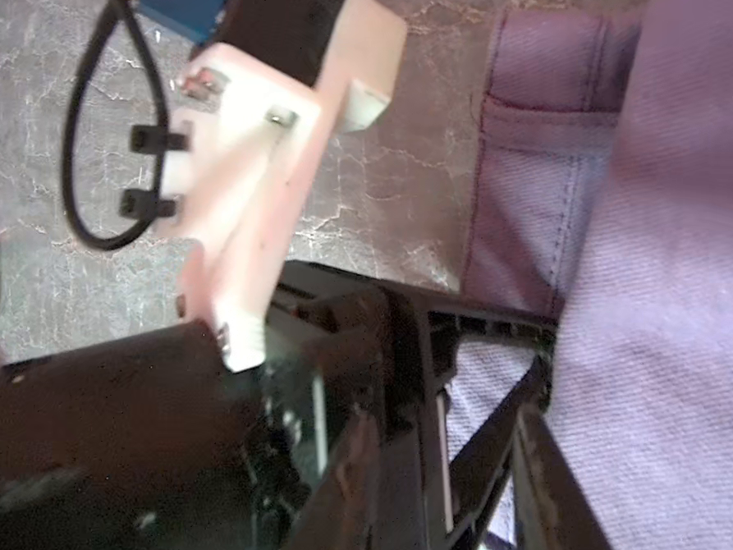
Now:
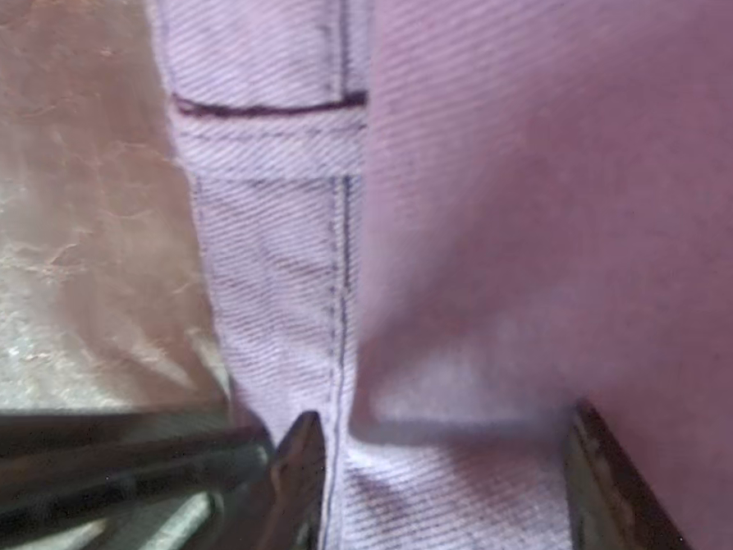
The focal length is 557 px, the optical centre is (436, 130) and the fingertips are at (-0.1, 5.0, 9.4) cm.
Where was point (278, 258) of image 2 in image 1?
[527, 205]
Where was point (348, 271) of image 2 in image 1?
[570, 218]
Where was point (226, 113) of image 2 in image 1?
[522, 107]
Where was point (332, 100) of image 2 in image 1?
[584, 107]
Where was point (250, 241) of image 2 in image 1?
[511, 191]
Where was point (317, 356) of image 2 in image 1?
[540, 276]
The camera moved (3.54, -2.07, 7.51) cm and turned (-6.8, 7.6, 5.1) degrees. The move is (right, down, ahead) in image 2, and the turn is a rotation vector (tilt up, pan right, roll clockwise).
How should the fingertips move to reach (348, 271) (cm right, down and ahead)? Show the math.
Same point in image 1: (570, 218)
Lens distortion: small
With the camera's turn undone = (570, 218) rotated by (6.8, -7.6, -5.1) degrees = (497, 141)
Parallax in x = 497 − 348 = 149 px
Pixels from centre = 497 − 436 = 61 px
Depth = (focal length × move right − pixels from centre × move ahead) ÷ parallax = (557 × 3.54 − 61 × 7.51) ÷ 149 = (1971.78 − 458.11) ÷ 149 = 1513.67 ÷ 149 = 10.2 cm
Right of the camera ≈ -1.6 cm
Down from the camera ≈ 2.4 cm
Offset = (right, down, depth) − fingertips = (-1.6, 2.4, 10.2) − (-0.1, 5.0, 9.4) = (-1.5, -2.6, 0.8) cm
Would closing now pinch that exact spot? no
